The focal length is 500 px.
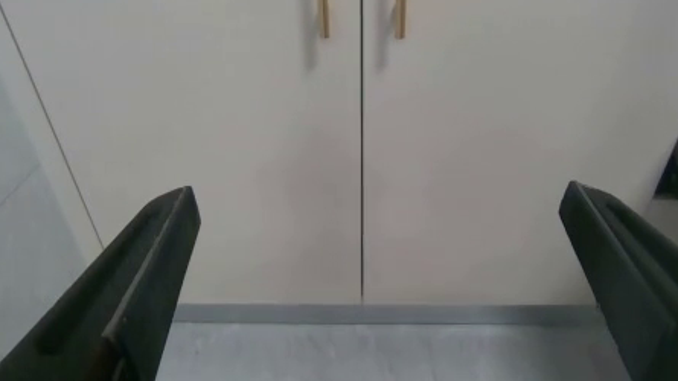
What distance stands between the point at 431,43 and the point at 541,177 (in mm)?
249

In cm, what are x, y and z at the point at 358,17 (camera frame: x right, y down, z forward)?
(2.2, -18.9, 55.6)

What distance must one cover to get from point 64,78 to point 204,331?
51.8cm

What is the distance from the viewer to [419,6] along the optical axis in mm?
547

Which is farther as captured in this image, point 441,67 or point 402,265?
point 402,265

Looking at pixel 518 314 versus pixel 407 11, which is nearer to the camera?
pixel 407 11

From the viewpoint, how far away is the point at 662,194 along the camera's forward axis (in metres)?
0.685

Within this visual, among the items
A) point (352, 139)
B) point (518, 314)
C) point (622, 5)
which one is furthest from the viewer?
point (518, 314)

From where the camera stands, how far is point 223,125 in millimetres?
643

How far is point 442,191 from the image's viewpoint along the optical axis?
0.695 meters

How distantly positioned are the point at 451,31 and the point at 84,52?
42.1 cm

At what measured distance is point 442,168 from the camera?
0.673 metres

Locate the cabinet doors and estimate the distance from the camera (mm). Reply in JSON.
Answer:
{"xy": [363, 110], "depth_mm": 625}

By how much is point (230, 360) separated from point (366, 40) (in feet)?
2.023

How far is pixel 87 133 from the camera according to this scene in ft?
2.155

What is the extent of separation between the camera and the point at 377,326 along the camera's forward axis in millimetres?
932

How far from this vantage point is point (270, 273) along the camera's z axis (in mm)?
807

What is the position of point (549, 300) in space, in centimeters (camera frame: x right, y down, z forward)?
(35.6, 18.6, 82.6)
